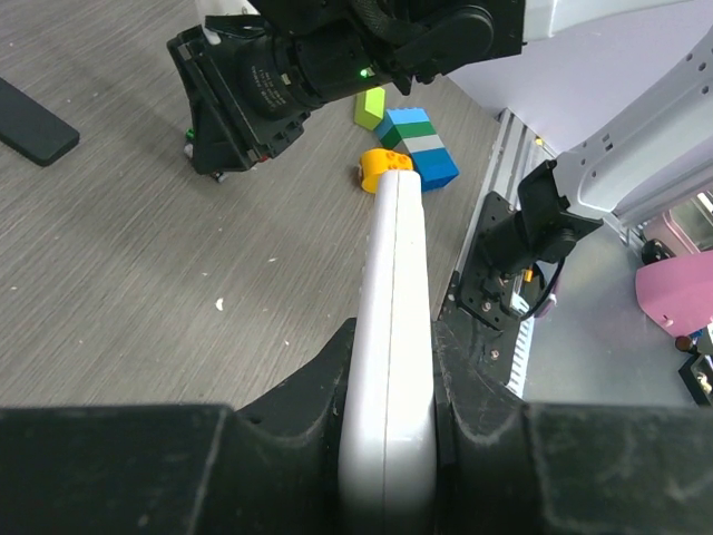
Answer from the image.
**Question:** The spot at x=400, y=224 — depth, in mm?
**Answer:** 138 millimetres

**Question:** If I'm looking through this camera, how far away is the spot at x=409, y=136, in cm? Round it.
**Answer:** 56 centimetres

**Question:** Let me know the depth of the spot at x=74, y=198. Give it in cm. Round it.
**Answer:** 38 centimetres

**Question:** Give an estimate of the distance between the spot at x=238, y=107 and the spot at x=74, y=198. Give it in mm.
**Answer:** 145 millimetres

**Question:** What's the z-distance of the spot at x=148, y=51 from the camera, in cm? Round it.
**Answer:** 46 centimetres

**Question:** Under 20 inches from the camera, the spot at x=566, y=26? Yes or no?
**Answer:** Yes

